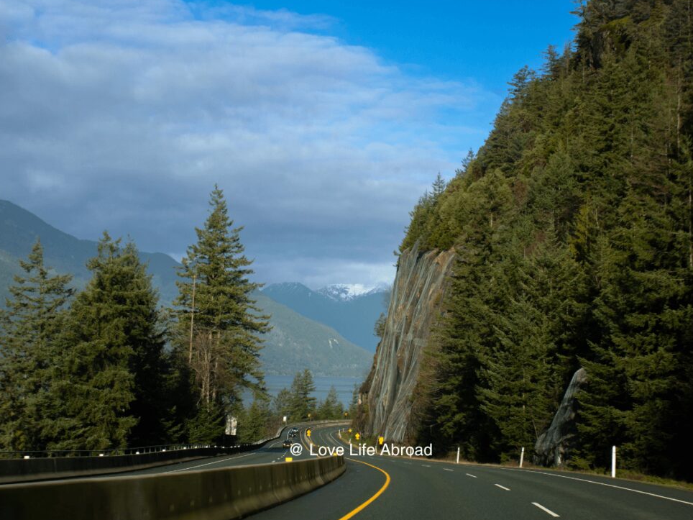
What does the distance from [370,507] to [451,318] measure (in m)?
44.3

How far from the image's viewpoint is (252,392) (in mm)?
72866

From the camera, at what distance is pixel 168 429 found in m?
57.8

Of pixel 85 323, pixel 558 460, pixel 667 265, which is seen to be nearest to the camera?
pixel 667 265

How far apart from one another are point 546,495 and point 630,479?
1003 centimetres

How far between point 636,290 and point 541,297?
1970 centimetres

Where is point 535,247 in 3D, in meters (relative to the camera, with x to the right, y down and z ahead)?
(16.37, -1.12, 59.02)

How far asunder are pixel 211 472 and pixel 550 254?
137 ft

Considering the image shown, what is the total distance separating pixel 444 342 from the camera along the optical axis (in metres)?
58.6

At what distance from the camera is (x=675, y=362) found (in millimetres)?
25610

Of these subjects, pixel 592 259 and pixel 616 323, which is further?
pixel 592 259

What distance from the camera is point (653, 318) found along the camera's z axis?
26.9 meters

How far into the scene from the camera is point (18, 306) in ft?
200

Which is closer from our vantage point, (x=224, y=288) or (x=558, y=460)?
(x=558, y=460)

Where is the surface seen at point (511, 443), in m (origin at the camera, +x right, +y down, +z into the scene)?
(10.12, 11.24, 42.00)

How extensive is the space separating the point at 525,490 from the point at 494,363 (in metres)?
28.2

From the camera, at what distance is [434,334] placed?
220 ft

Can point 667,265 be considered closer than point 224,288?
Yes

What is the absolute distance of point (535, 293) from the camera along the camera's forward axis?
4844 cm

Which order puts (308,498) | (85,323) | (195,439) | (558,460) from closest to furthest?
(308,498), (558,460), (85,323), (195,439)

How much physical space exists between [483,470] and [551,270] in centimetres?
2201

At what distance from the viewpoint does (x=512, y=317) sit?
47242 millimetres

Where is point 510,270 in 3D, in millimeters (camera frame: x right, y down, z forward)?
(13094, 801, 54457)
